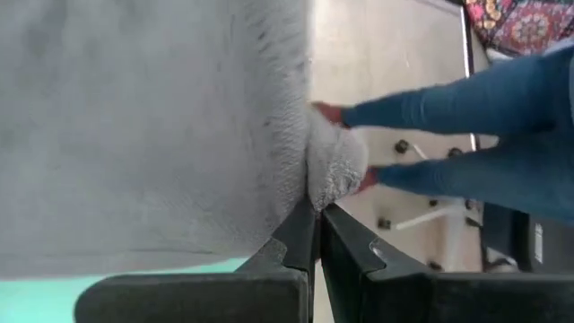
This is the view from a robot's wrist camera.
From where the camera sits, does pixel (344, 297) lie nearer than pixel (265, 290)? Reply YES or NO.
NO.

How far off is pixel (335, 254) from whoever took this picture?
I'd say 3.1 inches.

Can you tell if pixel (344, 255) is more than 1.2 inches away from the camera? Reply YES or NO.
YES.

